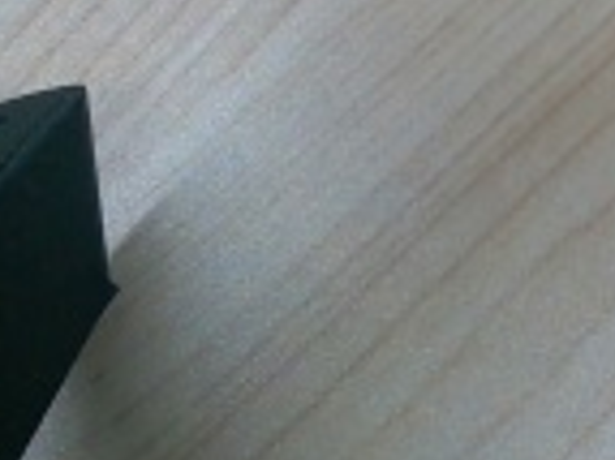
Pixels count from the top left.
Input: What's the depth to point (191,393)? Give it in millimeters.
Output: 101
Input: In this picture, how far from the camera is point (230,122)? Give it in millimeters.
Output: 111
Input: Checking: how far is point (384,182) from my camera right now? Give it in millimeters.
Output: 107
Input: Work out how far point (191,393) is from point (204,423). Give it in millimeters.
Output: 3
Input: From where the camera stands, is point (66,363) or point (466,2) closer?
Output: point (66,363)
Input: How far from the camera would you say point (204,423) is? Give it in millimeters.
Output: 100
